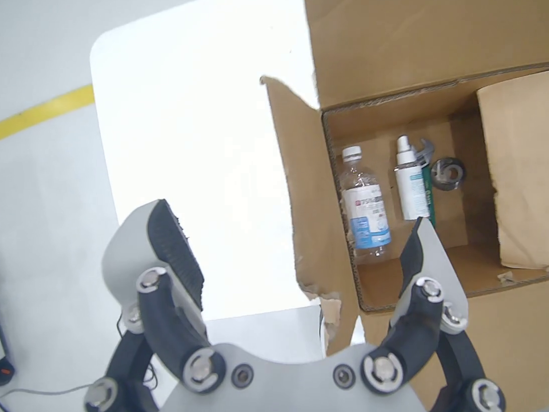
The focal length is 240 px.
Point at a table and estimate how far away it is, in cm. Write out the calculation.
Location: (184, 116)
Edge pixels: (192, 2), (239, 315)
Apparent size = √((239 - 192)² + (315 - 2)²) = 317 px
Real size ≈ 59.0 cm
Distance from the camera = focal length · real size / apparent size = 240 · 59.0 / 317 = 44.7 cm
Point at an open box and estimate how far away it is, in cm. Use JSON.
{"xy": [435, 40], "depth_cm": 20.7}
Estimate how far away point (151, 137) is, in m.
0.438
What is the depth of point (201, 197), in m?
0.431
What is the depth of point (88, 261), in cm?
111.1
